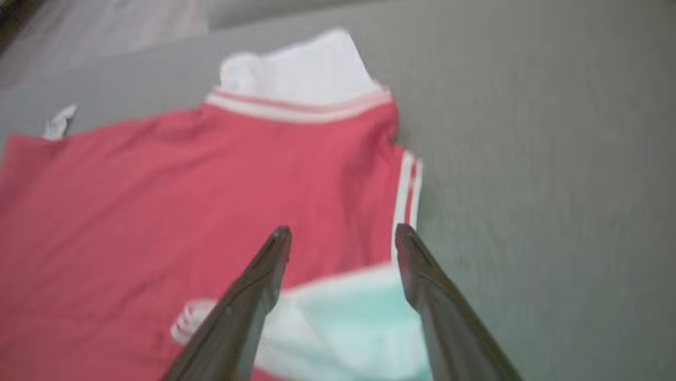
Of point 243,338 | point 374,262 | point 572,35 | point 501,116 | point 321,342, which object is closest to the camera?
point 243,338

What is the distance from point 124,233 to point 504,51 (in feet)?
1.15

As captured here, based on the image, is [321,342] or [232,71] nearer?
[321,342]

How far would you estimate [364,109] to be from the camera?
0.21m

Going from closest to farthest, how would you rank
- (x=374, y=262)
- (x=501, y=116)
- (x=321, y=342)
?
(x=321, y=342), (x=374, y=262), (x=501, y=116)

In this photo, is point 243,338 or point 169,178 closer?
point 243,338

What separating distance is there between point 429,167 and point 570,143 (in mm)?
101

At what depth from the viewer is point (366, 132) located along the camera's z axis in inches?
7.62

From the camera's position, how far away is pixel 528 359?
13.9cm

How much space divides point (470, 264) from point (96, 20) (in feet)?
6.41

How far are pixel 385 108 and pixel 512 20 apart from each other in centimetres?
17.1

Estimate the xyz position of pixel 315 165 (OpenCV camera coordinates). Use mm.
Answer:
(-17, -34, 195)

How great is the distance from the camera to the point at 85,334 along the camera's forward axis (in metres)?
0.18

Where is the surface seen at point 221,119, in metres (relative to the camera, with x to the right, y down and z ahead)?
(-0.104, -0.082, 0.230)

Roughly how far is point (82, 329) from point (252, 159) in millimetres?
178

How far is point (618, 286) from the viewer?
143 mm

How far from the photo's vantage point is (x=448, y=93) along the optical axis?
0.21m

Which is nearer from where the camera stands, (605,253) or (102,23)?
(605,253)

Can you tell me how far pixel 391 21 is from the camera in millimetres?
263

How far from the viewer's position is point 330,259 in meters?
0.17

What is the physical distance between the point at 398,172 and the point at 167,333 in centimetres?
19.1

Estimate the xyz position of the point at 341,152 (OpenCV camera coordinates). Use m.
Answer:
(0.003, -0.044, 0.193)

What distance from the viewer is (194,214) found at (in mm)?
197
